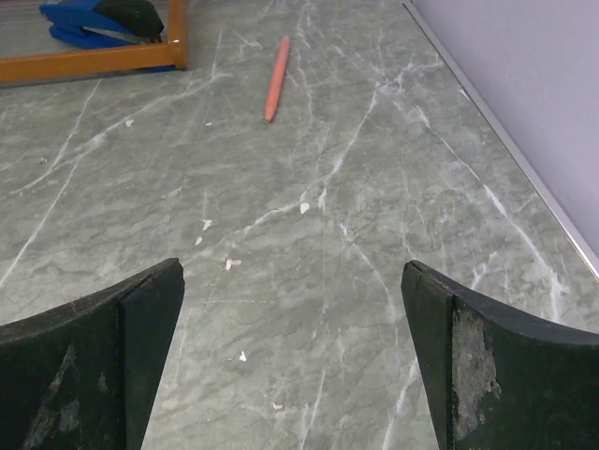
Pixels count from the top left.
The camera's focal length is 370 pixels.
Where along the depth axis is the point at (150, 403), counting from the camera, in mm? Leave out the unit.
116
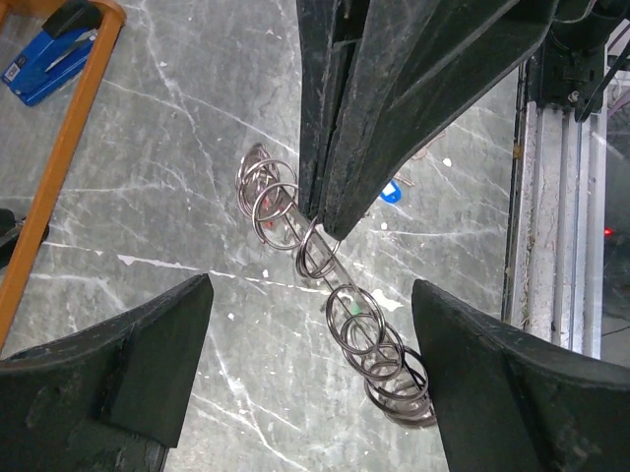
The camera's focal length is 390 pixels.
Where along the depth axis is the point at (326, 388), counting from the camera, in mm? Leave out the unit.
396
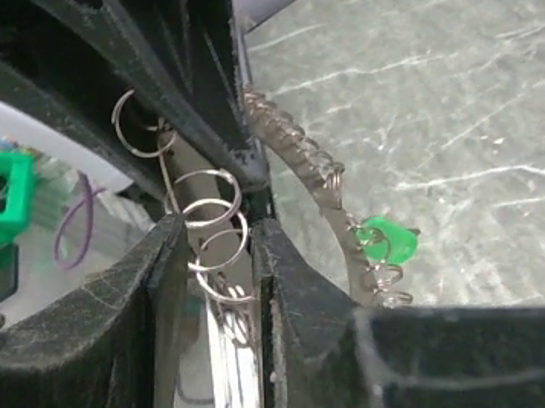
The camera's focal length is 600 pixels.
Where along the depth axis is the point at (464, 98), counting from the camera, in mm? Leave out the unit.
522
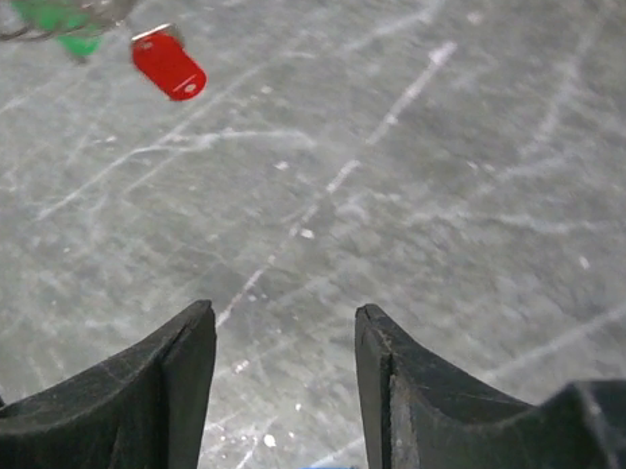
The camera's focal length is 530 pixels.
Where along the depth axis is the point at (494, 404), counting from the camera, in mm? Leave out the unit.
74
